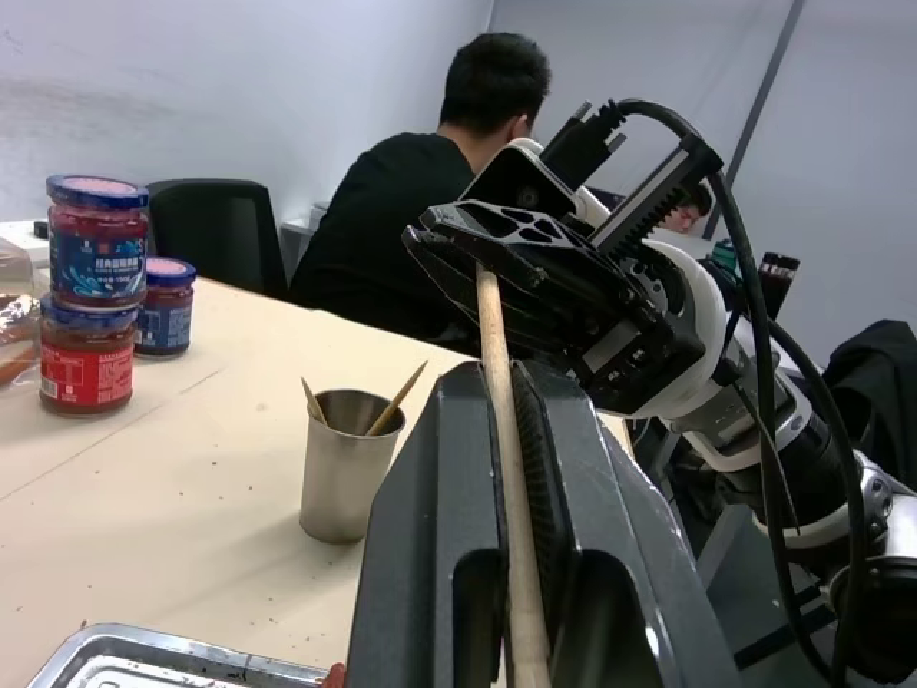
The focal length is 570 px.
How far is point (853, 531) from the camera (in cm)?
24.2
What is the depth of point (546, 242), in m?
0.157
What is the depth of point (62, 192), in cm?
41.8
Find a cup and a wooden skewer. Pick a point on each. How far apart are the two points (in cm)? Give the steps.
Cup: at (348, 462), depth ≈ 36.5 cm
Wooden skewer: at (526, 612), depth ≈ 6.5 cm
Offset across the image ≈ 8.7 cm
Depth offset = 36.5 − 6.5 = 30.0 cm
Straight-line distance = √(offset across the image² + depth offset²) = √(8.7² + 30.0²) = 31.2 cm
